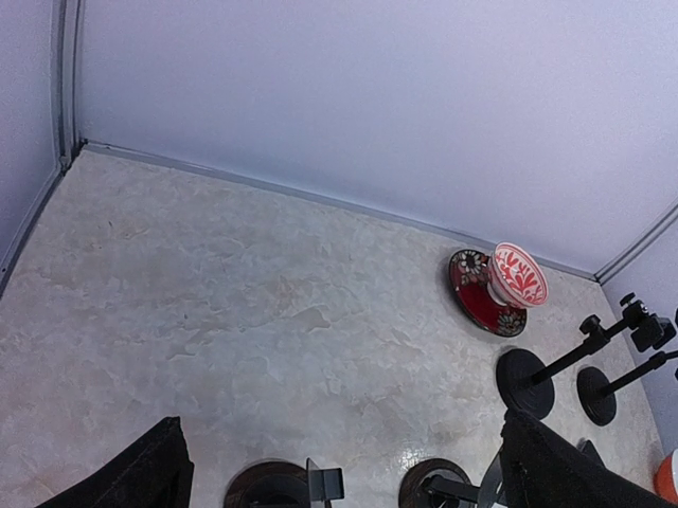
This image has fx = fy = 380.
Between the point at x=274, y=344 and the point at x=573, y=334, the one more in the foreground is the point at x=274, y=344.
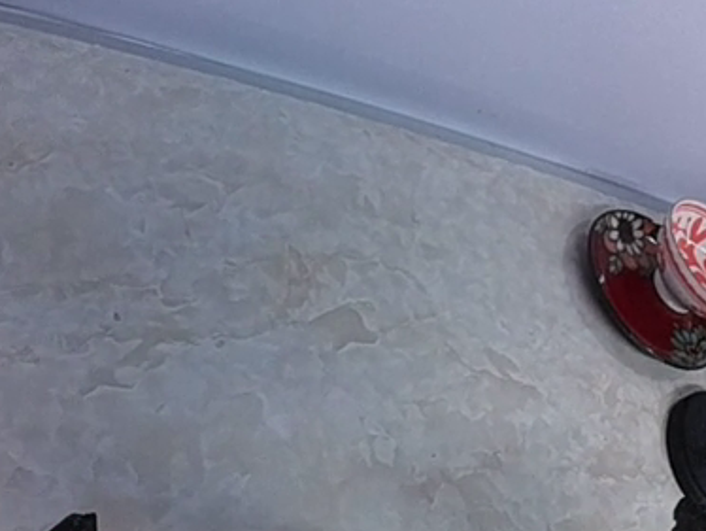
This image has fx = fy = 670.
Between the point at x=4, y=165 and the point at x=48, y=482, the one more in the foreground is the point at x=48, y=482.
